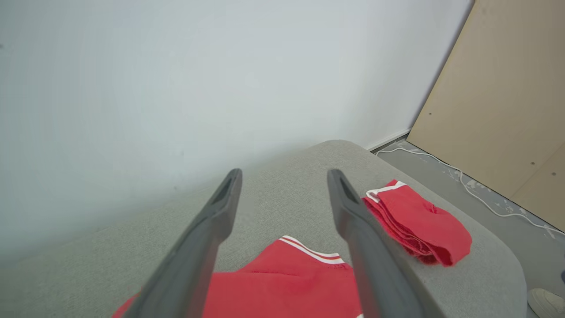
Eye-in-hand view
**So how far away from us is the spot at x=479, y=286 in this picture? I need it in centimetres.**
31.9 cm

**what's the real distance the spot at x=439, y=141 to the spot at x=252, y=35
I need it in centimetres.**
128.7 cm

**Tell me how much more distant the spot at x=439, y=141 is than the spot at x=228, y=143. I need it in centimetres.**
73.1 cm

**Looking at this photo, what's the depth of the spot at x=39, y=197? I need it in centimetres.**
34.1 cm

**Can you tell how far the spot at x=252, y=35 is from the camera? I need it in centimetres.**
42.2 cm

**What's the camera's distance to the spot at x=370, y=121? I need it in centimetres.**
87.6 cm

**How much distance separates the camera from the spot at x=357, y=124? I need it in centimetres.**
82.6 cm

